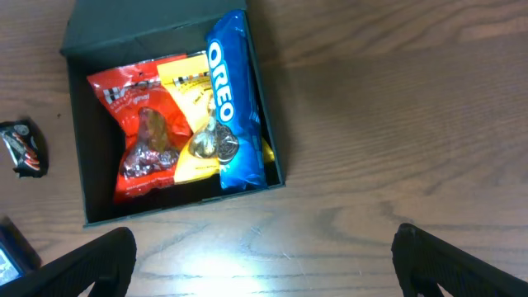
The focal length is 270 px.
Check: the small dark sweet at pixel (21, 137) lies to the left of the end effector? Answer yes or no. yes
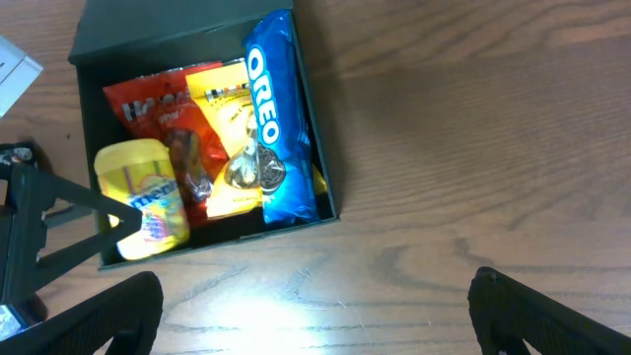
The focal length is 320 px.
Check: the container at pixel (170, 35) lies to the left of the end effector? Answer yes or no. yes
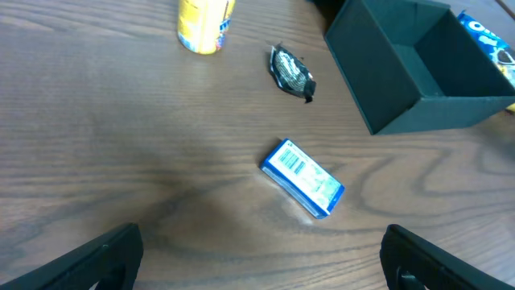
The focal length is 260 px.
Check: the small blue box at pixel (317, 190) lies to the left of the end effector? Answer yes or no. no
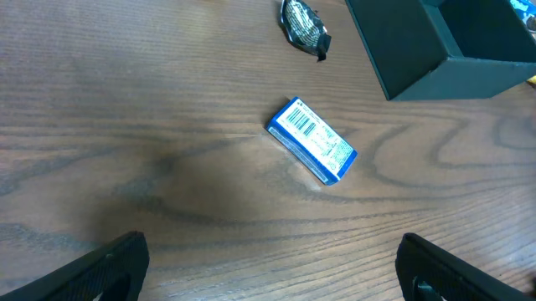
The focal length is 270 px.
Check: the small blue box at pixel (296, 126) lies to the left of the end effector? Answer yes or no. no
